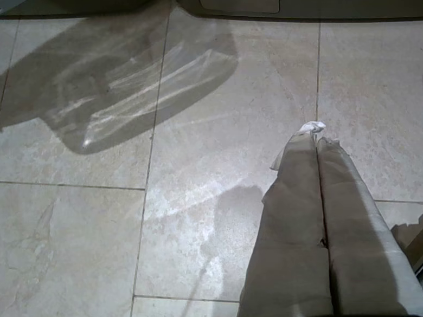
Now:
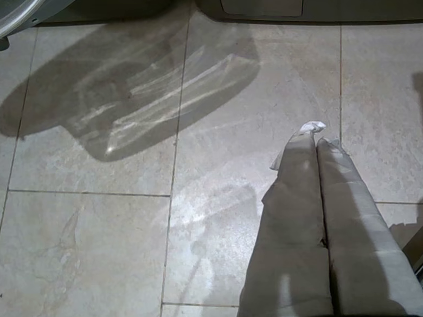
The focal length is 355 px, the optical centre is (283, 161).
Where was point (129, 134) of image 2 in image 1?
[107, 127]
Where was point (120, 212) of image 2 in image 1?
[94, 205]
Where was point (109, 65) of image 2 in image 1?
[89, 58]
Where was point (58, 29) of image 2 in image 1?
[39, 22]
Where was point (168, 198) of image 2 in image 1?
[143, 191]
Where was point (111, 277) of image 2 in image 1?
[84, 269]
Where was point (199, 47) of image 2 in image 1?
[179, 42]
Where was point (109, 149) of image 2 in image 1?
[86, 142]
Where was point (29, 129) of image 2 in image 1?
[7, 121]
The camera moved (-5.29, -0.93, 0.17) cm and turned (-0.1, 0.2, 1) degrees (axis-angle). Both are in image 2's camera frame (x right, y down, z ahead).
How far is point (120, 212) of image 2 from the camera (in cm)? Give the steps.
In image 1: (94, 205)
Lens distortion: small
Corrected for the turn = (94, 205) rotated by (0.1, -0.2, -1) degrees = (93, 208)
Shift in x = 93 − 120 = -27 px
Pixels from centre = 93 − 283 = -190 px
Depth = (focal length × move right − pixels from centre × move ahead) ÷ shift = (355 × (-5.29) − (-190) × 0.17) ÷ (-27) = (-1877.95 − (-32.3)) ÷ (-27) = -1845.65 ÷ (-27) = 68.4 cm
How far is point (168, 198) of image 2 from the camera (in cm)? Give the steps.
In image 1: (143, 191)
Lens distortion: small
Corrected for the turn = (143, 191) rotated by (0.1, -0.2, -1) degrees = (142, 193)
Shift in x = 142 − 168 = -26 px
Pixels from centre = 142 − 283 = -141 px
Depth = (focal length × move right − pixels from centre × move ahead) ÷ shift = (355 × (-5.29) − (-141) × 0.17) ÷ (-26) = (-1877.95 − (-23.97)) ÷ (-26) = -1853.98 ÷ (-26) = 71.3 cm
